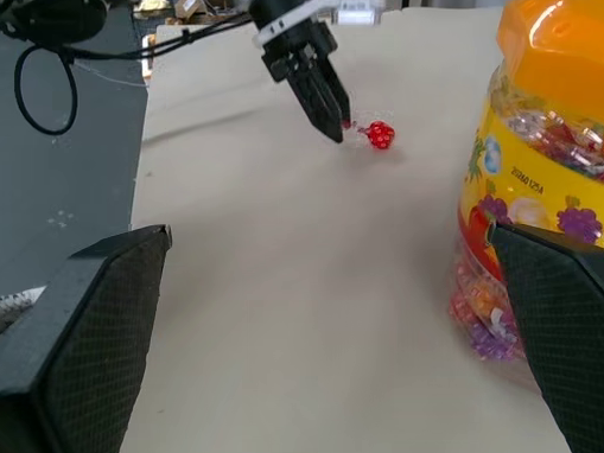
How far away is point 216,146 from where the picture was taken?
43.5 centimetres

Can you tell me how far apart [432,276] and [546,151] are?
15.4 centimetres

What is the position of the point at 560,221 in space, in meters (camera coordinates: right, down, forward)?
(0.099, -0.002, 0.175)

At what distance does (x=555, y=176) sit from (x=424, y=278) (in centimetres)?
15.3

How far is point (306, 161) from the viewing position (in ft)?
1.357

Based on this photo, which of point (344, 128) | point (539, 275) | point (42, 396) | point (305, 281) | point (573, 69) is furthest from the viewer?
point (344, 128)

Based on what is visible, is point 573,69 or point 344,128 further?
point 344,128

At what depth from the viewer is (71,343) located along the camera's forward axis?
6.2cm

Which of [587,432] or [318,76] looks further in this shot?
[318,76]

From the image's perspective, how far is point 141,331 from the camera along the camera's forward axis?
86 millimetres

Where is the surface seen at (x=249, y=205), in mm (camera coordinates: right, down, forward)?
(-42, -17, 376)

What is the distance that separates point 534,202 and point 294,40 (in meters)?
0.241

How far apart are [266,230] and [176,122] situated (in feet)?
0.617

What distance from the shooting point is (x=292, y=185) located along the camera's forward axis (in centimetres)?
39.1

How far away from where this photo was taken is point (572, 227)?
0.565 feet

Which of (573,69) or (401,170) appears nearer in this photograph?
(573,69)

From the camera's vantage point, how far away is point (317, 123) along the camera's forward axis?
383 mm

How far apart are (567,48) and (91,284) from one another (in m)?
0.161

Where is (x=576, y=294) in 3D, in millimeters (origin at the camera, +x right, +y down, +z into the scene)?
(43, 11, 72)

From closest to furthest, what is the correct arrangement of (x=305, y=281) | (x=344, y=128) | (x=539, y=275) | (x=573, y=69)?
(x=539, y=275) → (x=573, y=69) → (x=305, y=281) → (x=344, y=128)

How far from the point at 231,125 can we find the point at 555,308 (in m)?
0.415

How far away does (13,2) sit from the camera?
0.305m

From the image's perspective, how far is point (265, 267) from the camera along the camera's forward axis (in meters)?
0.325
